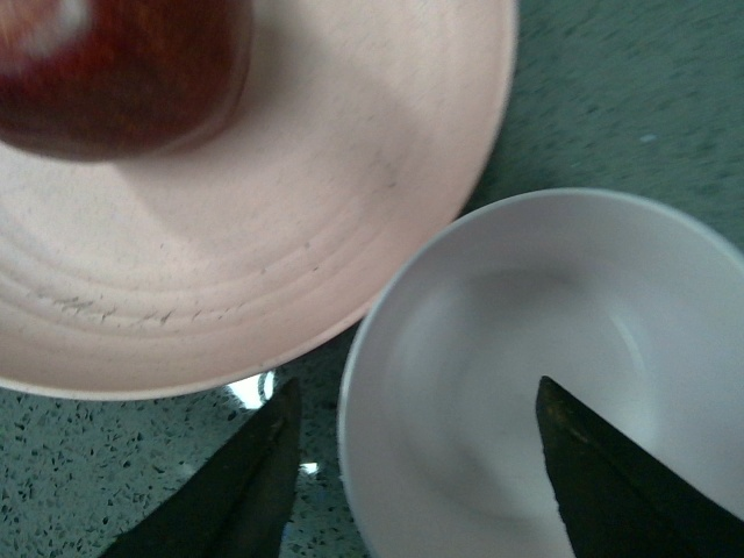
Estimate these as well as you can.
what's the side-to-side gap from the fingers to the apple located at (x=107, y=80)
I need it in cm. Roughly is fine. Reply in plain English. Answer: Relative to the jaws, the side-to-side position of the apple located at (x=107, y=80) is 6 centimeters left.
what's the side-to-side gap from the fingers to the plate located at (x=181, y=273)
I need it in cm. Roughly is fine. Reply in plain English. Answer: Relative to the jaws, the side-to-side position of the plate located at (x=181, y=273) is 7 centimeters left.
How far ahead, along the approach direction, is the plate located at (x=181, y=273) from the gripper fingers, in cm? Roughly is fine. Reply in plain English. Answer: Looking down the gripper's axis, the fingertips are behind the plate located at (x=181, y=273) by 6 centimeters.
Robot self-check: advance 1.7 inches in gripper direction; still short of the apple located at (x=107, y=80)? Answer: No
